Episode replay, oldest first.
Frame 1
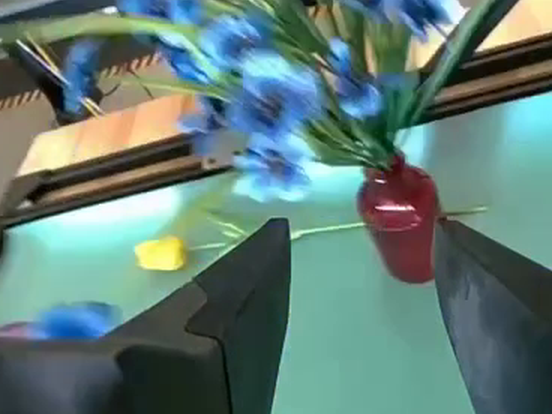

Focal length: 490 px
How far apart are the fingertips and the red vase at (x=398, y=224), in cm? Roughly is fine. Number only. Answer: 23
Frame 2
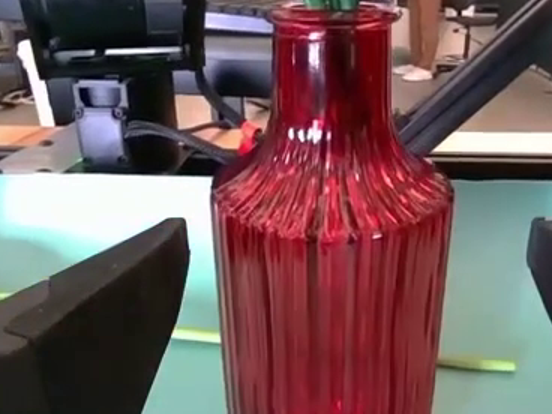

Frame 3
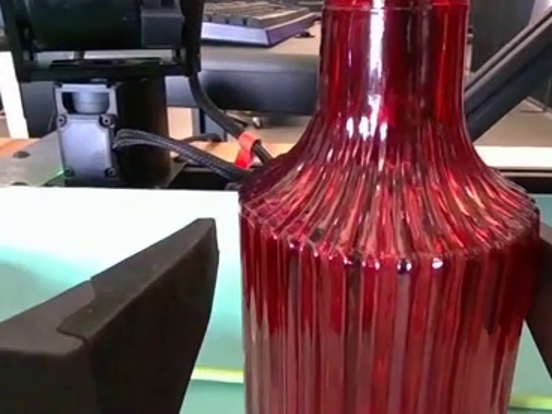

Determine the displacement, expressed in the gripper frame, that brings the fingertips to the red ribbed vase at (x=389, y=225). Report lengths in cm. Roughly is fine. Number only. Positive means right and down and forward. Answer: (0, -2, -3)
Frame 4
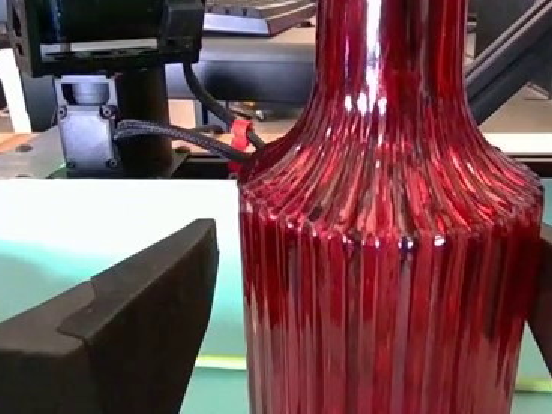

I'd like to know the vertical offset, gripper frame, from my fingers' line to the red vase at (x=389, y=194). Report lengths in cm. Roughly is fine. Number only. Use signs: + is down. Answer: -2
